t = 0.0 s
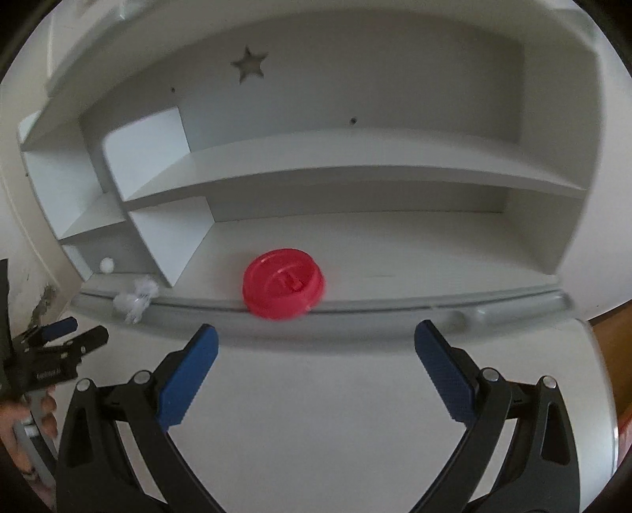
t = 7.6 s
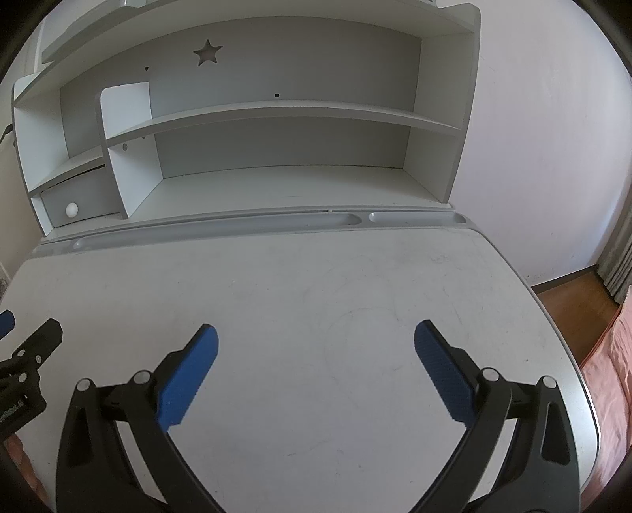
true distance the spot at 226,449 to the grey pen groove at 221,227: 23 cm
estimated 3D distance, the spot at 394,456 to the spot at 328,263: 17 cm
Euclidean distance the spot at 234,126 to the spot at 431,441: 47 cm
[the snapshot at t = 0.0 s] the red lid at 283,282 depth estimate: 23 cm
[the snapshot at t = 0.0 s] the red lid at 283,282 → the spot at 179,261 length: 15 cm
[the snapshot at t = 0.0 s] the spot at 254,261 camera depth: 25 cm
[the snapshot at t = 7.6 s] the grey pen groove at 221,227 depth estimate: 26 cm
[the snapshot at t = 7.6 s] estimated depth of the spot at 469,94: 23 cm
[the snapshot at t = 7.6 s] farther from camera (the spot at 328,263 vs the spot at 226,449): the spot at 328,263
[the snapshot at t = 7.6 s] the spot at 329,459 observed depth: 10 cm
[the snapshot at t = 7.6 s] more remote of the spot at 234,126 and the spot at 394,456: the spot at 234,126
